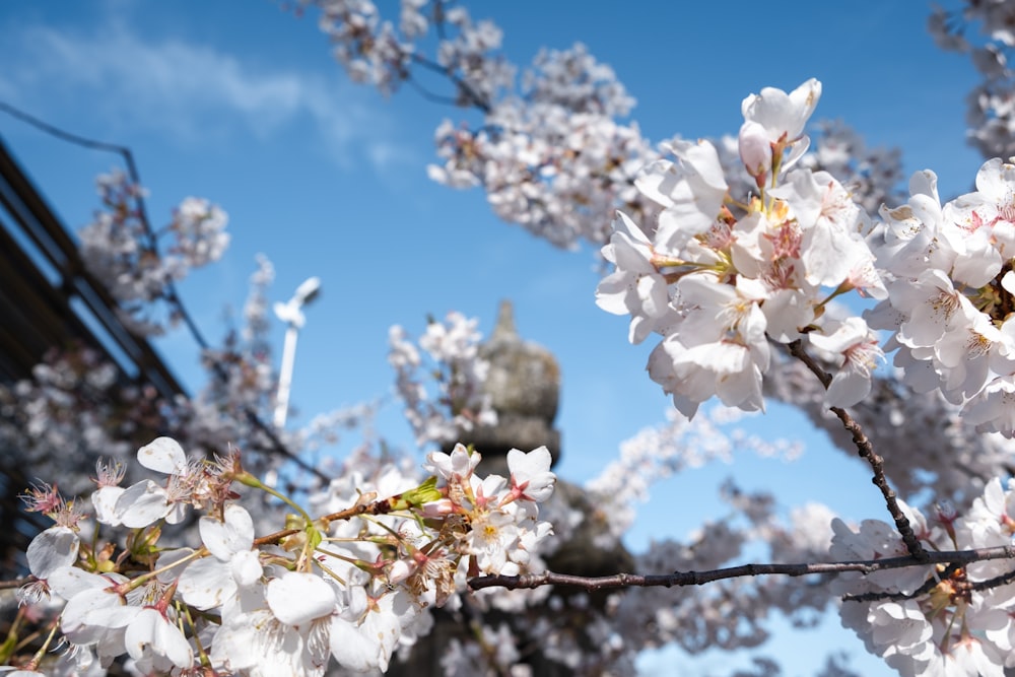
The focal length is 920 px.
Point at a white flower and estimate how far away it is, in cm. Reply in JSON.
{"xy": [222, 560], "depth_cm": 27.5}
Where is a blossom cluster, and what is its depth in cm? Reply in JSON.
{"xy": [745, 265], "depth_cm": 26.1}
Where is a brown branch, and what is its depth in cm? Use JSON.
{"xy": [868, 457], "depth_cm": 29.1}
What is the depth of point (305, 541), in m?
0.29
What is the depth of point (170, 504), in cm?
29.7
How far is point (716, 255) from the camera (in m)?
0.27
